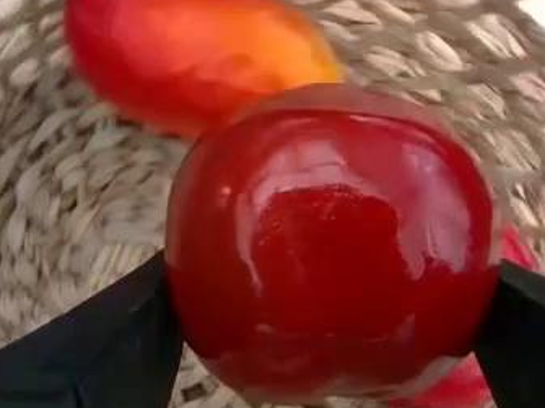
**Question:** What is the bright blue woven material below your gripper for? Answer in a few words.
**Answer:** It's tan, not blue.

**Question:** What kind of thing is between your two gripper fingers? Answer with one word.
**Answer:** Fruit

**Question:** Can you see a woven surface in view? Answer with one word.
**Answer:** Yes

**Question:** From the camera's viewpoint, is point [36, 275] closer in than point [303, 119]? (Y/N)
**Answer:** N

**Question:** What is the depth value of the red-orange fruit at pixel [196, 44]? Round it. Reply in plain English.
**Answer:** The depth is 8 in.

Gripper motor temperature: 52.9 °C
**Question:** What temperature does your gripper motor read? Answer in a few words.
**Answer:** 52.9 °C

